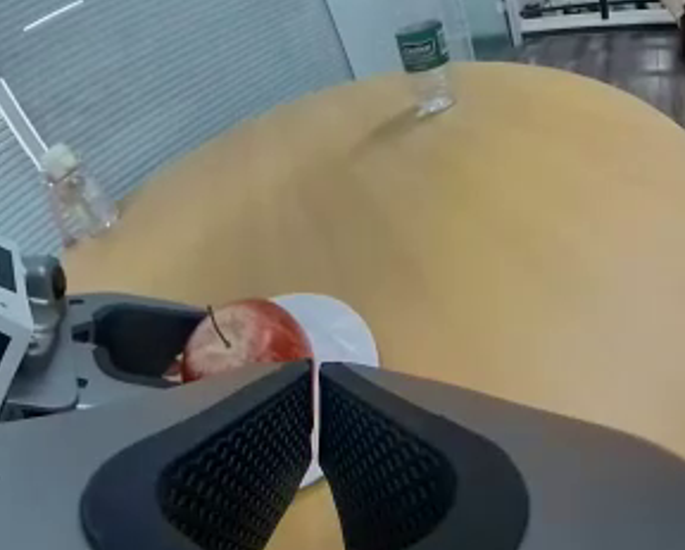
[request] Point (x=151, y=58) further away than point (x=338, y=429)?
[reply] Yes
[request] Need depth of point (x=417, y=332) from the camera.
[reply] Approximately 9.9 inches
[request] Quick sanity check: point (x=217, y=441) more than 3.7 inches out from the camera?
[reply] No
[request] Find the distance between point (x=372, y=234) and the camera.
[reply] Approximately 13.4 inches
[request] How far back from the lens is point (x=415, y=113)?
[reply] Approximately 19.3 inches
